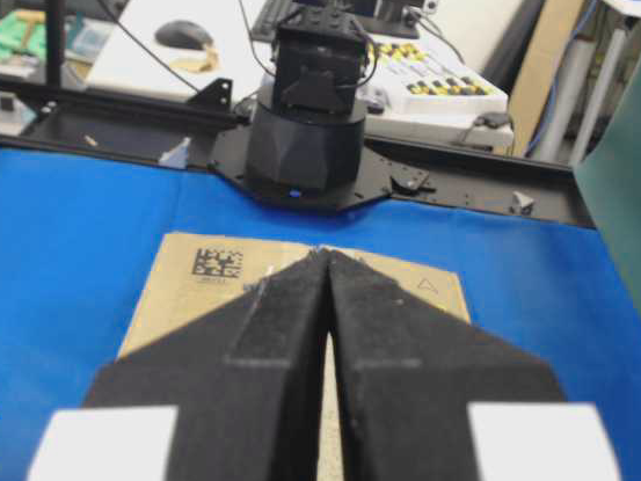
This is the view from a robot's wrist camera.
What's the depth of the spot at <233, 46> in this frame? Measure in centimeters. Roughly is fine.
Estimated at 136 cm.
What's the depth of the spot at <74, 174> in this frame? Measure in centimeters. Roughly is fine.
Estimated at 78 cm.
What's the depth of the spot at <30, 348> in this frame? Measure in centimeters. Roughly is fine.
Estimated at 55 cm.
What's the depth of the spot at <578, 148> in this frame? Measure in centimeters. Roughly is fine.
Estimated at 262 cm.
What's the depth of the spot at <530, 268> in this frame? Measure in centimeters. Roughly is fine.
Estimated at 76 cm.
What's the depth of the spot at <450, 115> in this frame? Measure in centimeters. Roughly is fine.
Estimated at 119 cm.
